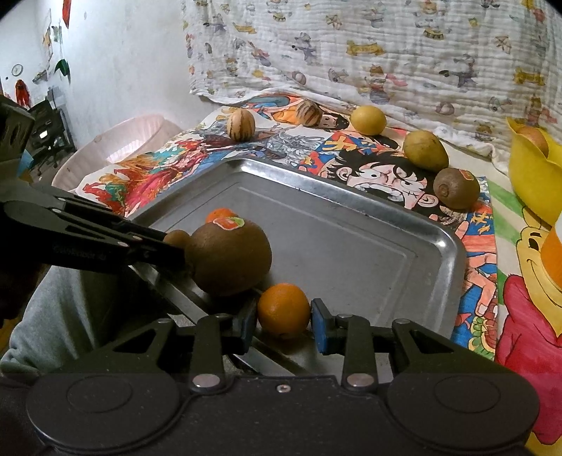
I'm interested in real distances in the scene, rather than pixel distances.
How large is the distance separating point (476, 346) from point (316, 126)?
442 millimetres

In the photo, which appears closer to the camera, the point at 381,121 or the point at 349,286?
the point at 349,286

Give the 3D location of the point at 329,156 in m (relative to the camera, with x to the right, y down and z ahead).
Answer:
(0.067, -0.123, 0.363)

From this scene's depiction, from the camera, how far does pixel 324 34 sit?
0.39m

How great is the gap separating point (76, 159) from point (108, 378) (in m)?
1.29

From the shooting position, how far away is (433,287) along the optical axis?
0.625 ft

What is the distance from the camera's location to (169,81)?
0.78 meters

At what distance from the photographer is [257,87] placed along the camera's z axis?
58.1cm

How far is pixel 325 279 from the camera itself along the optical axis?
0.672ft

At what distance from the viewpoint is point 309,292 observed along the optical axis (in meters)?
0.20

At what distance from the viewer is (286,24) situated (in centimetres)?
41.5

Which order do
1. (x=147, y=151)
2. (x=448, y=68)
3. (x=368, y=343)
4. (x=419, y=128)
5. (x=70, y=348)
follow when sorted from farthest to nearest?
(x=147, y=151)
(x=419, y=128)
(x=448, y=68)
(x=70, y=348)
(x=368, y=343)

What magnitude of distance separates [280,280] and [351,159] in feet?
0.78

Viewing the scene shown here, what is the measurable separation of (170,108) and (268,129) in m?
0.68

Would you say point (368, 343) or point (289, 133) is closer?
point (368, 343)

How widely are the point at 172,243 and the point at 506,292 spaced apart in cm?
29.4

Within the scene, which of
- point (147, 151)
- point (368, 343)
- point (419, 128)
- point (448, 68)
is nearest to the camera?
point (368, 343)

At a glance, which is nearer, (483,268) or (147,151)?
(483,268)

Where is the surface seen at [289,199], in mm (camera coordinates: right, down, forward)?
(6, -47, 284)

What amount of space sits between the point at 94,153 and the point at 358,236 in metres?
1.28

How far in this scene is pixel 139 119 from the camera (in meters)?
0.96

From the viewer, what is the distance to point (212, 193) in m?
0.30

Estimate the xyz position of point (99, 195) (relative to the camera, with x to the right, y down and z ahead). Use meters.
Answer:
(-0.249, -0.063, 0.288)
